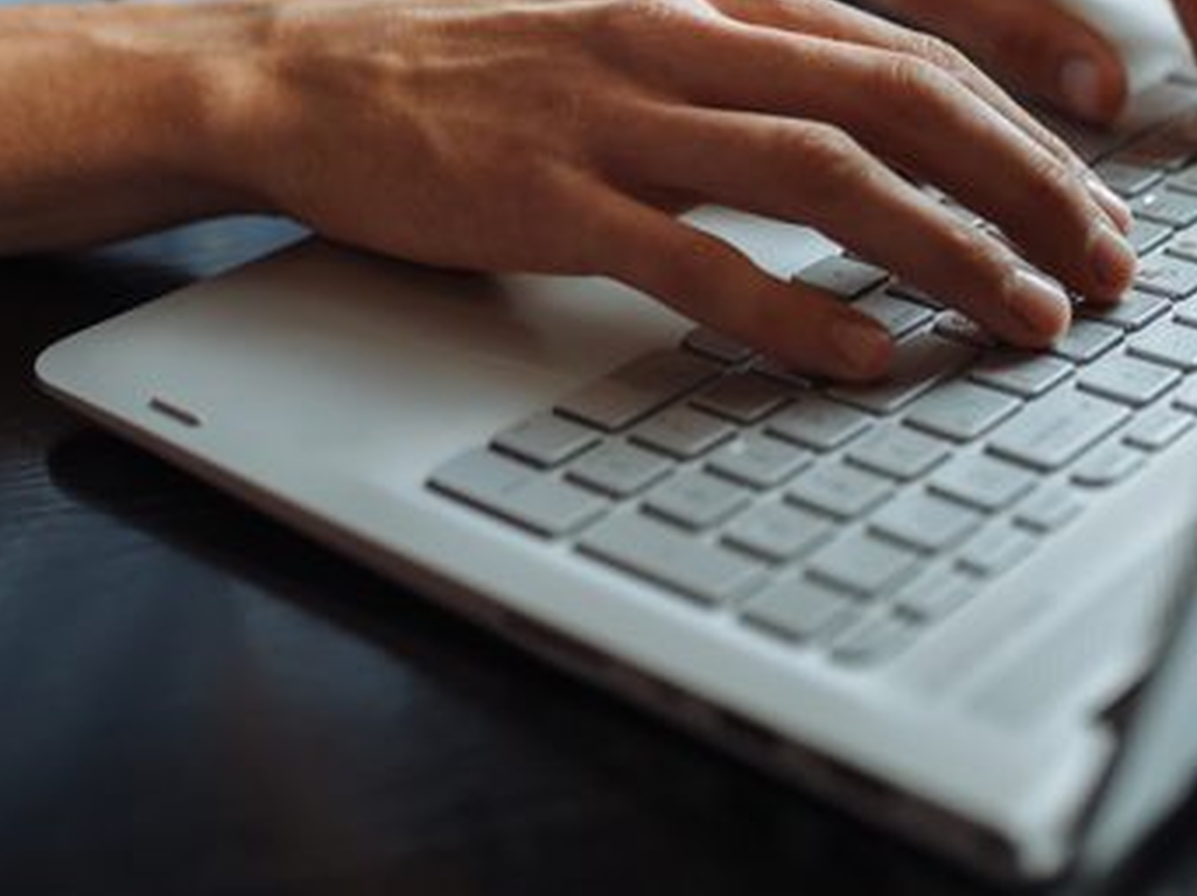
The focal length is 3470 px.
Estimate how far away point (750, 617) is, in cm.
62.4
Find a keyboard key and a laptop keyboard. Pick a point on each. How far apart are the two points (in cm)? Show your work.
Keyboard key: at (670, 558), depth ≈ 64.2 cm
Laptop keyboard: at (943, 411), depth ≈ 68.5 cm
Gap in the image plane ≈ 6.0 cm
Depth gap = 68.5 - 64.2 = 4.3 cm
Total distance = sqrt(gap in the image plane^2 + depth gap^2) = sqrt(6.0^2 + 4.3^2) = 7.4 cm
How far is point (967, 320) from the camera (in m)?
0.72
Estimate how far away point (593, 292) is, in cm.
75.5
